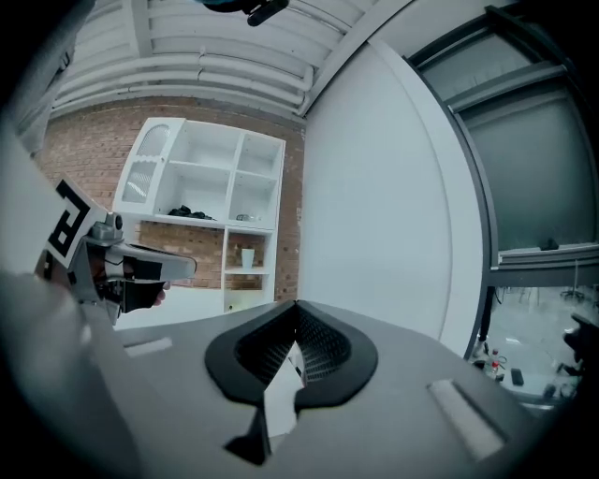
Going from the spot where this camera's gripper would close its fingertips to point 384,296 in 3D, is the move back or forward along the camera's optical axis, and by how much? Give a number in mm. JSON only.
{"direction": "forward", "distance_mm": 404}

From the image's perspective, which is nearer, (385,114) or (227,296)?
(385,114)

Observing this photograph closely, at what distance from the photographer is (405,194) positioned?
0.469 m

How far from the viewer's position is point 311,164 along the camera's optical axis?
3.988ft

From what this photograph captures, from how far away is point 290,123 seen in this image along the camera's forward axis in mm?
1337

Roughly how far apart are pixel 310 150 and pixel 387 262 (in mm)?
1215

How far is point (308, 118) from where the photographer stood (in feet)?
4.471

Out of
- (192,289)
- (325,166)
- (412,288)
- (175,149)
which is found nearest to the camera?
(412,288)

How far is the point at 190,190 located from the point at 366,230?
45.49 inches

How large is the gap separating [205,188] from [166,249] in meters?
0.535

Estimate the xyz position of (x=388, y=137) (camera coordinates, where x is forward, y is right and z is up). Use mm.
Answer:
(525, 440, 460)

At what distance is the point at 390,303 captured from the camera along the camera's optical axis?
1.564 feet

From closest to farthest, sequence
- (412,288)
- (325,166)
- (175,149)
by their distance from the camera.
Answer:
1. (412,288)
2. (175,149)
3. (325,166)

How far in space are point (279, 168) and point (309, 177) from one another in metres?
0.404

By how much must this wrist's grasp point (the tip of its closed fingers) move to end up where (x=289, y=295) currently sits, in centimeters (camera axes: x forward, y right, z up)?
(107.3, -5.5, -49.1)

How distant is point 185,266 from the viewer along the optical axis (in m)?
0.145

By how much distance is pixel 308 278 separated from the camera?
3.505 ft

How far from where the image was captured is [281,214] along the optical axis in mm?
1209

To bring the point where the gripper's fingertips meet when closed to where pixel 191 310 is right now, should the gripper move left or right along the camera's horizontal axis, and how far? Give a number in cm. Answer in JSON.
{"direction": "left", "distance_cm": 60.7}

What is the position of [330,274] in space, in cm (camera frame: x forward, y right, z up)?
(84.2, 21.2, -25.6)

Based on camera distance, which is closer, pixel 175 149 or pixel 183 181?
pixel 175 149

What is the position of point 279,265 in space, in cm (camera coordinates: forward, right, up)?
(116.3, -14.5, -26.8)

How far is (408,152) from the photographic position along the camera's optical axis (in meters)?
0.446

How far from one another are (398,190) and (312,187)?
752mm

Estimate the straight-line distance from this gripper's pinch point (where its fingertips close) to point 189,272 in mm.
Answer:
134

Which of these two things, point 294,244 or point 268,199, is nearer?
point 268,199

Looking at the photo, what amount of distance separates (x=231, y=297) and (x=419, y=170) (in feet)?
4.092
